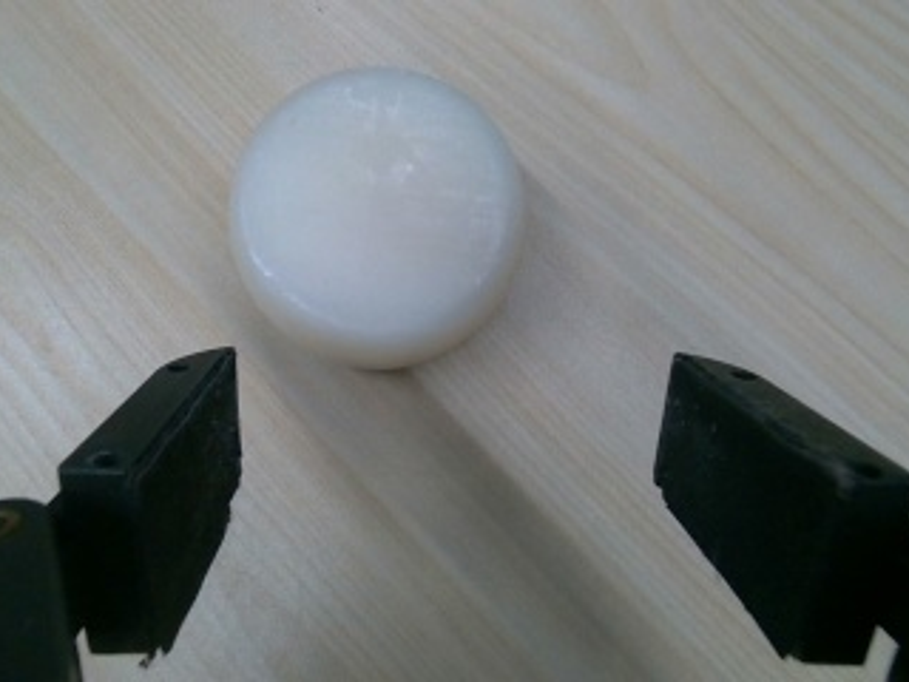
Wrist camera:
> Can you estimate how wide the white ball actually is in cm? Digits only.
6.2
